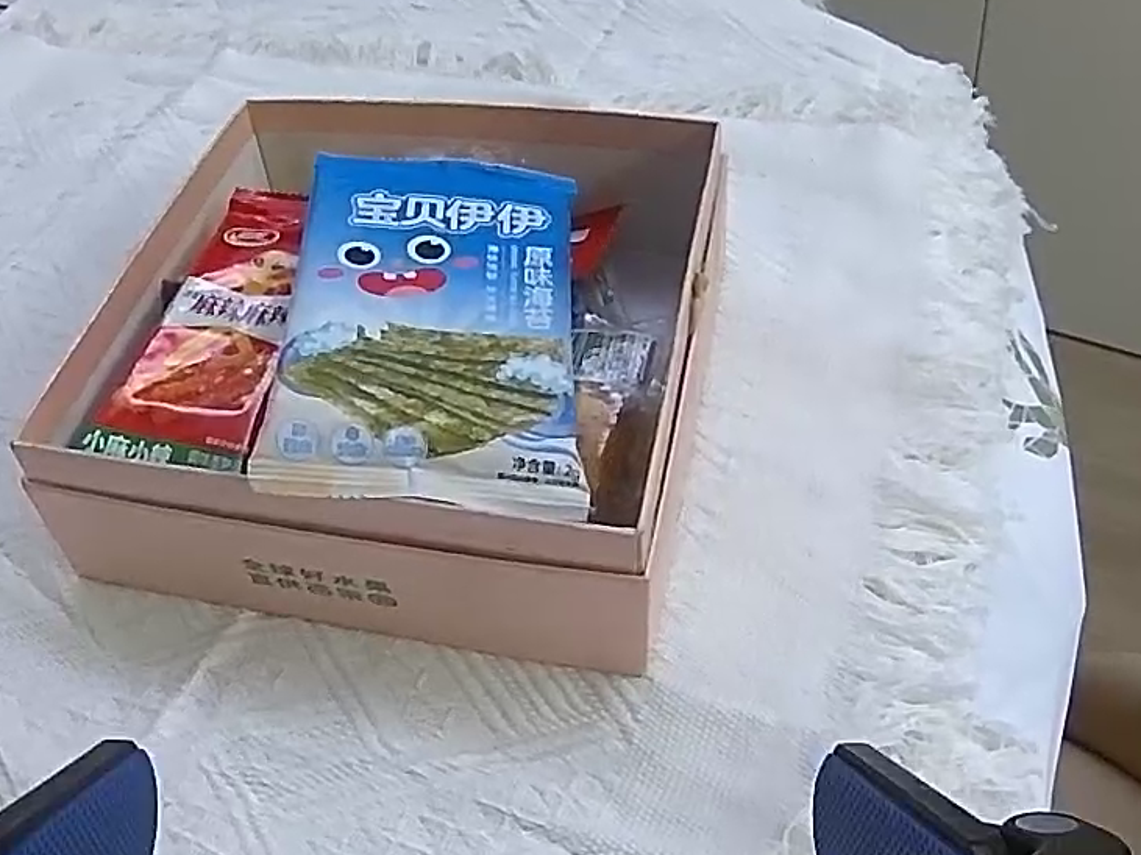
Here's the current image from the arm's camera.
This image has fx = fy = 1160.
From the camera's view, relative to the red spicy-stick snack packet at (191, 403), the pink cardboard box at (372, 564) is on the right.
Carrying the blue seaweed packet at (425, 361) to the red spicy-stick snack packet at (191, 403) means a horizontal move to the left in the frame.
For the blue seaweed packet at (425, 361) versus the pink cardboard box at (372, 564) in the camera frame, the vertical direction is up.
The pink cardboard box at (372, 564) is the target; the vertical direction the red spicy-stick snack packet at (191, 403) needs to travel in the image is down.
